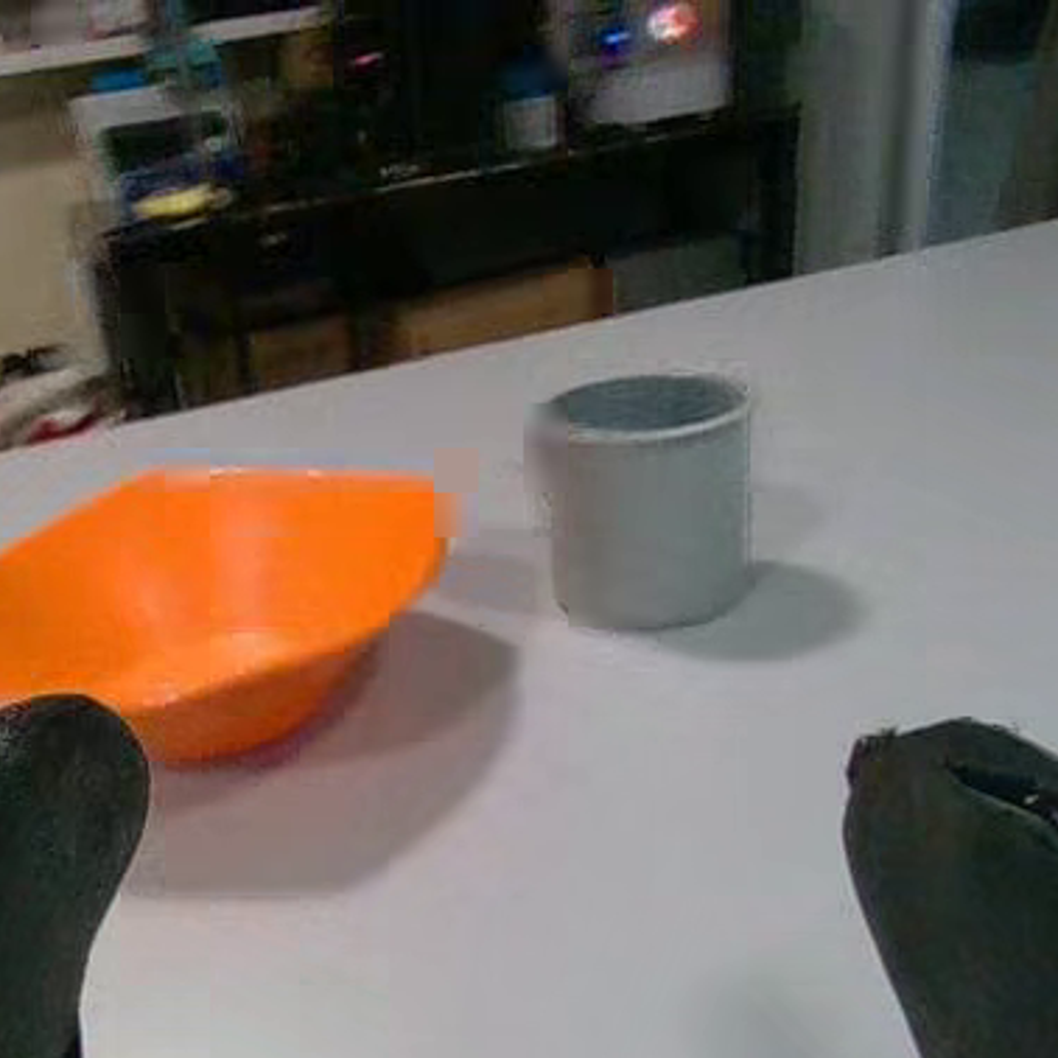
the grey cup width estimate (centimetres): 7.6
farther object (the orange bowl | the grey cup): orange bowl
